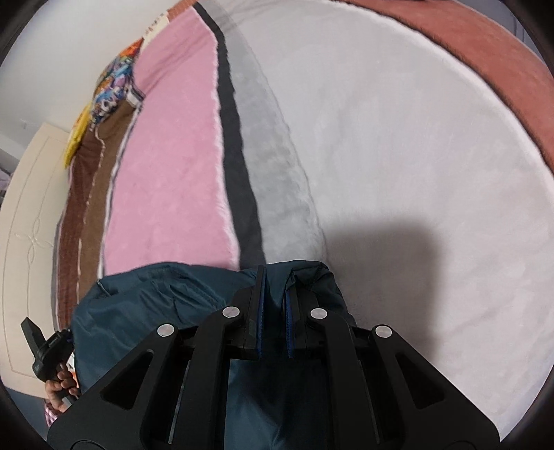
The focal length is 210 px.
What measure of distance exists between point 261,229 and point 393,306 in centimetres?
14.4

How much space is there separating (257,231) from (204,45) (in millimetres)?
724

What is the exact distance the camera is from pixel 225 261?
22.5 centimetres

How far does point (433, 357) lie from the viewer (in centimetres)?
10.9

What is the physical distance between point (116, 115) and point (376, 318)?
103.7cm

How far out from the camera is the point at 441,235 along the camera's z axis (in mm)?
139

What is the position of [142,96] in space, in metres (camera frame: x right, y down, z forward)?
(-0.505, -0.482, 0.593)

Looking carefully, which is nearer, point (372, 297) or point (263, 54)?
point (372, 297)

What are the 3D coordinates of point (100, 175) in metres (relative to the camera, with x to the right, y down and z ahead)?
(-0.702, -0.190, 0.633)

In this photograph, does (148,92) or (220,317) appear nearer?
(220,317)

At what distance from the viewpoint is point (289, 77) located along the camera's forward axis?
28.9 cm

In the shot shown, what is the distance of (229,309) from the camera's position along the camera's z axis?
0.082 m

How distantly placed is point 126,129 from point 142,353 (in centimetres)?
85.8

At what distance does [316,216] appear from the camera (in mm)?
195

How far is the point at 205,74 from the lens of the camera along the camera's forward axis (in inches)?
17.15

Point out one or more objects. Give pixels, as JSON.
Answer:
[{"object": "jacket", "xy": [156, 305]}, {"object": "cream cupboard door", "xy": [31, 225]}]

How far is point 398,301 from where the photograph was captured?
5.53 inches

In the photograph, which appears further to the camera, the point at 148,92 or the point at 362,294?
the point at 148,92
